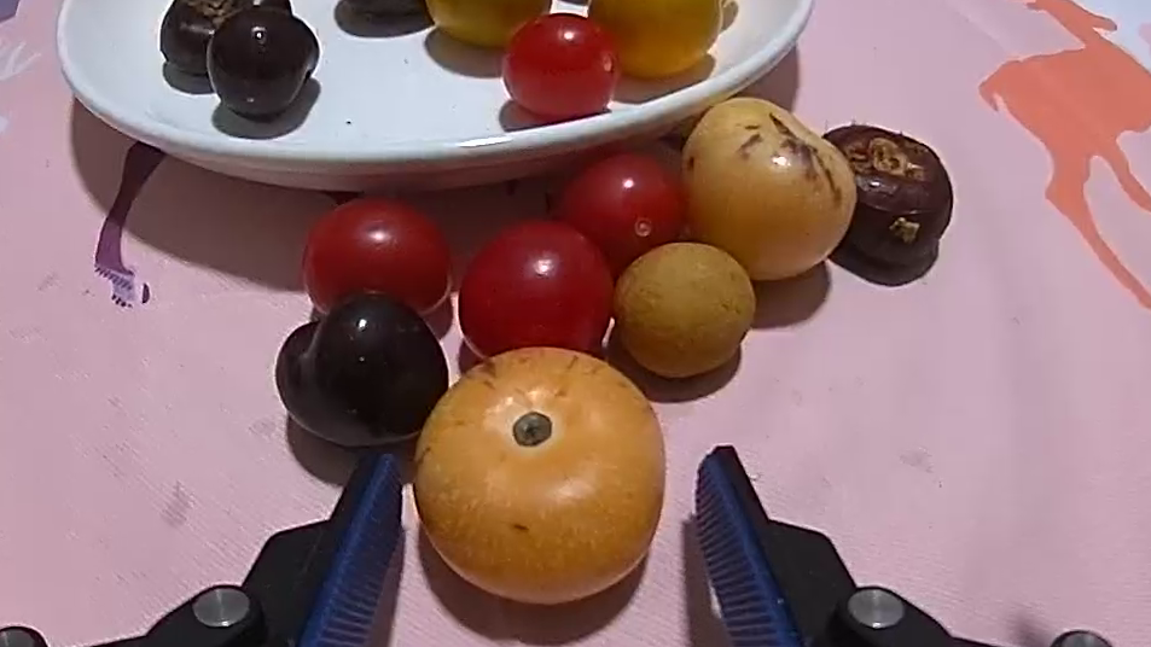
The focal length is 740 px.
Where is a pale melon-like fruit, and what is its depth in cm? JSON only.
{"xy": [769, 186], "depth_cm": 14.6}
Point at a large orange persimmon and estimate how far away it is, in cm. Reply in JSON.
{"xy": [540, 473], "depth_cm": 10.9}
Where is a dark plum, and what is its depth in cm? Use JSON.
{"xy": [373, 367], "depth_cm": 12.6}
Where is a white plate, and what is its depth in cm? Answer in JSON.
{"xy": [389, 117], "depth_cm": 19.9}
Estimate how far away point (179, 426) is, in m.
0.142
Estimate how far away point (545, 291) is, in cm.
14.0
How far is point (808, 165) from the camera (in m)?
0.145
